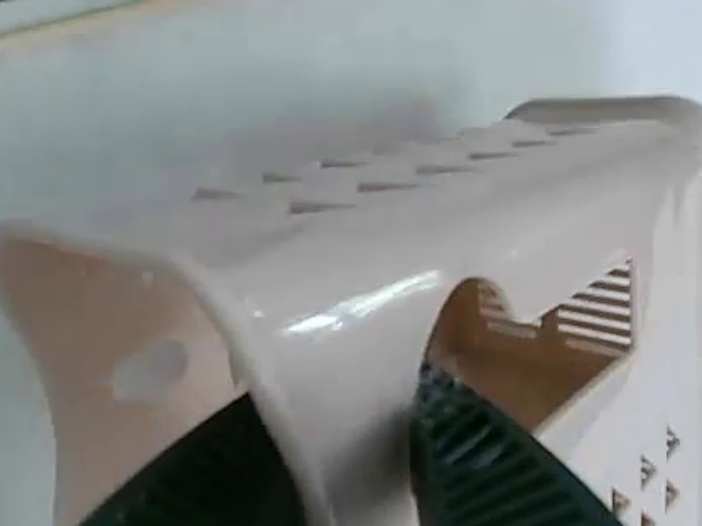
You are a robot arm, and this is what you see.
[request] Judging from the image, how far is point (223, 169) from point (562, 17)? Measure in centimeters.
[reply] 13.6
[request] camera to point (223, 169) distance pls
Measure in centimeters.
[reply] 26.5
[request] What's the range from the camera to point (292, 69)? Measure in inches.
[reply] 10.5
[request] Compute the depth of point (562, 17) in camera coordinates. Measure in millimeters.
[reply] 278
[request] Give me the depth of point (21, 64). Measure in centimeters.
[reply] 25.3
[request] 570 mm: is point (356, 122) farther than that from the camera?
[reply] No
